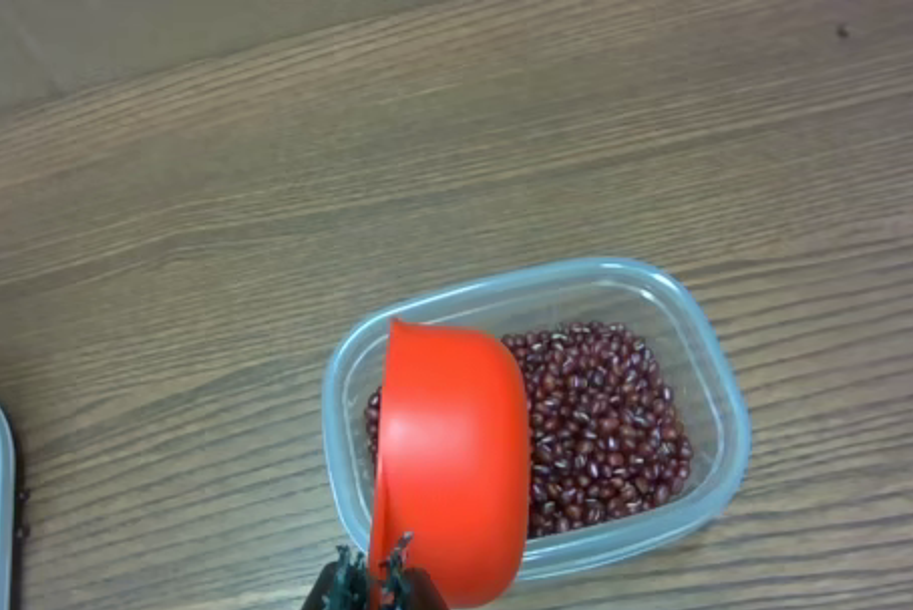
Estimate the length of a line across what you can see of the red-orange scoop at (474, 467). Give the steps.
Physical size ~ 2.8 cm
Edges: (378, 460), (527, 472)
Apparent size = sqrt((527 - 378)**2 + (472 - 460)**2) = 149 px
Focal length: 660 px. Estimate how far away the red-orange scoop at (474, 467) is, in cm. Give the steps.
Depth = focal length * physical size / apparent size = 660 * 2.8 / 149 = 12.4 cm
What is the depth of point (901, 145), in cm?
36.1
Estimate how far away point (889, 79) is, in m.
0.381
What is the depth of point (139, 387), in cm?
36.7
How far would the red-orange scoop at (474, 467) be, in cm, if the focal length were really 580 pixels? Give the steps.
Depth = focal length * physical size / apparent size = 580 * 2.8 / 149 = 10.9 cm
